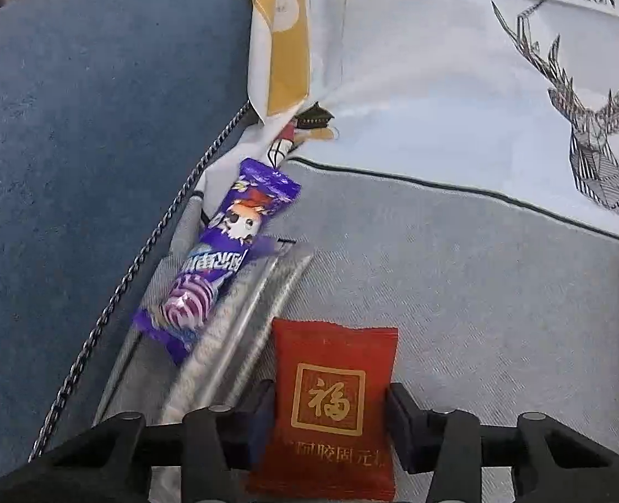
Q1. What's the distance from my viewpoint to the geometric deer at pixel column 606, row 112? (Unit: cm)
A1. About 26.6 centimetres.

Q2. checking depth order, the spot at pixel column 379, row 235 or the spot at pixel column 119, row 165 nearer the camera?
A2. The spot at pixel column 119, row 165.

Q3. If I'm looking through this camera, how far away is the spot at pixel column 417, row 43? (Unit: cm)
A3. About 30.3 centimetres.

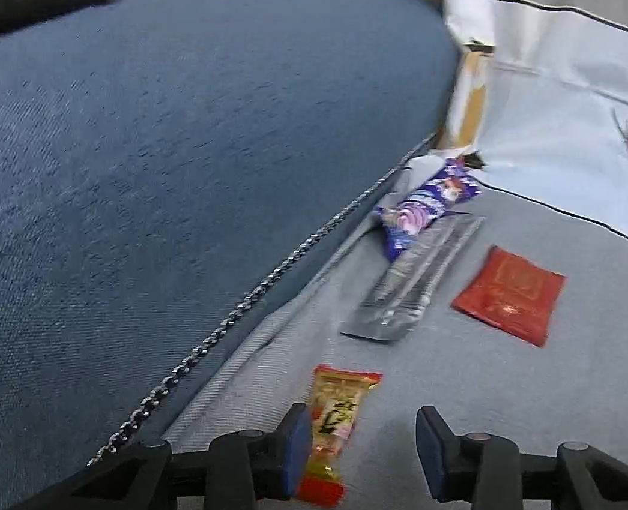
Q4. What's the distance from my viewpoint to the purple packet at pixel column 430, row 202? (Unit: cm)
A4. About 31.1 centimetres.

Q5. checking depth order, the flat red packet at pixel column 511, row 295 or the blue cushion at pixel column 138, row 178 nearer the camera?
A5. The blue cushion.

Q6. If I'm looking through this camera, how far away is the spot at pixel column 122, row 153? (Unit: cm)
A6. About 11.7 centimetres.

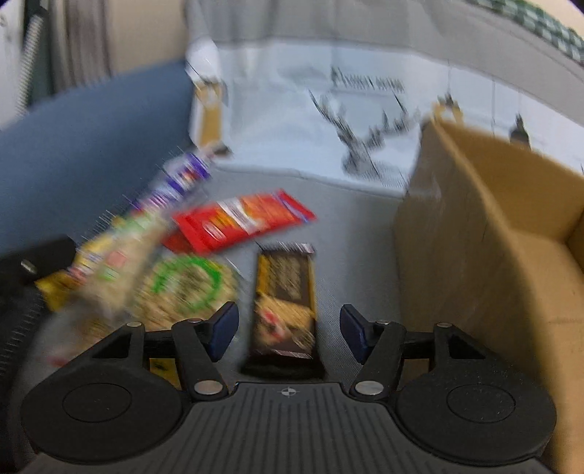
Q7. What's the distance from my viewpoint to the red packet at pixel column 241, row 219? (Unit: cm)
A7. About 26.7 centimetres.

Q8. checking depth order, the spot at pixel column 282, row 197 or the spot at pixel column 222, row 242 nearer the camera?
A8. The spot at pixel column 222, row 242.

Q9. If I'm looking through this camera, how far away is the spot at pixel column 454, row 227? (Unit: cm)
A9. About 14.0 centimetres.

